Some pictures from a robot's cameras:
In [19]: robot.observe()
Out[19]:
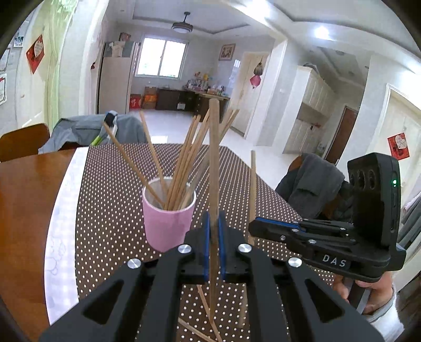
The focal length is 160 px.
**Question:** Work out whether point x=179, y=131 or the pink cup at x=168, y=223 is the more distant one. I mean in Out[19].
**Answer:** point x=179, y=131

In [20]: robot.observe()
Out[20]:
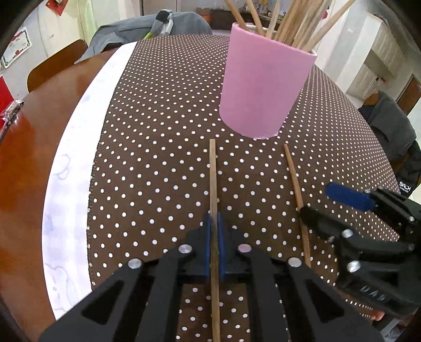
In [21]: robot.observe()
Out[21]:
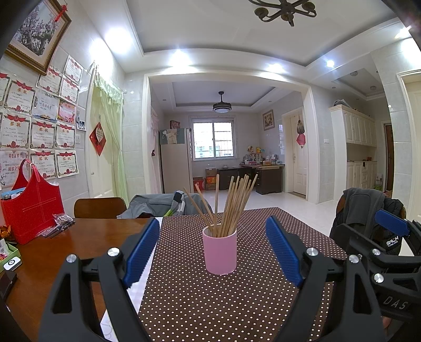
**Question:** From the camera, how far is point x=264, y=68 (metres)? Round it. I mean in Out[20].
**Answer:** 0.1 m

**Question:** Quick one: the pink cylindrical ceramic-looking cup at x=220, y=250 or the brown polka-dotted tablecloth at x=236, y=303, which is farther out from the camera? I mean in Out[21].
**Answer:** the pink cylindrical ceramic-looking cup

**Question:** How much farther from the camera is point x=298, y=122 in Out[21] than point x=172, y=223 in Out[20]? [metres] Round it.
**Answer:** 2.5 m

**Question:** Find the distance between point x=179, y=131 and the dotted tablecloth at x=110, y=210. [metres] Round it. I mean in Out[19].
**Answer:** 2.3 m

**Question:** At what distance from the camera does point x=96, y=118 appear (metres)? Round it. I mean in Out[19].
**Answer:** 0.5 m

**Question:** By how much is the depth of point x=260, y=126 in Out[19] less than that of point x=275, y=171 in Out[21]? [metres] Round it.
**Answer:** 0.7 m

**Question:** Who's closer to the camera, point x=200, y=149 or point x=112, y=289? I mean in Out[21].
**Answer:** point x=112, y=289

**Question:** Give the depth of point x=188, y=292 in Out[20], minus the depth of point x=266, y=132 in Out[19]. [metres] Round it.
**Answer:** -2.5 m

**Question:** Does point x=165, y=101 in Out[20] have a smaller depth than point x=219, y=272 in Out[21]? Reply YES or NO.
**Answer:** YES

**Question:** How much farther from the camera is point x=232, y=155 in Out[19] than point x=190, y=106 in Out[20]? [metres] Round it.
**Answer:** 0.4 m

